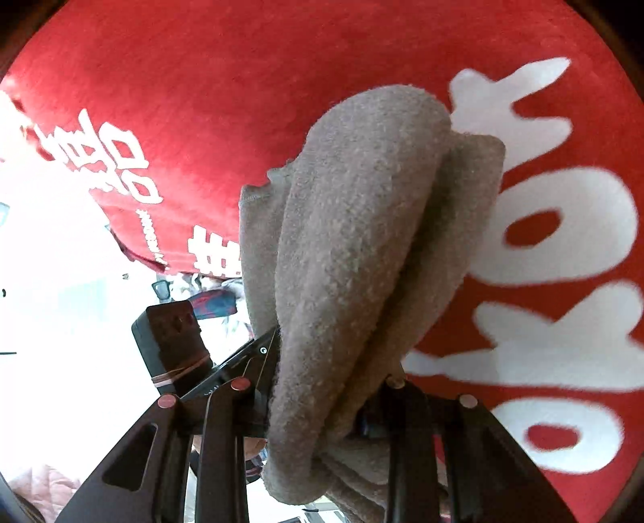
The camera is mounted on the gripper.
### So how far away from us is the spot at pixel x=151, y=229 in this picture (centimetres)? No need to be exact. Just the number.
57

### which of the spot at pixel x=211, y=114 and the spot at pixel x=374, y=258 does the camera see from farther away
spot at pixel x=211, y=114

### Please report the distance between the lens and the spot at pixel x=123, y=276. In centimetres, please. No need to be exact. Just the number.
261

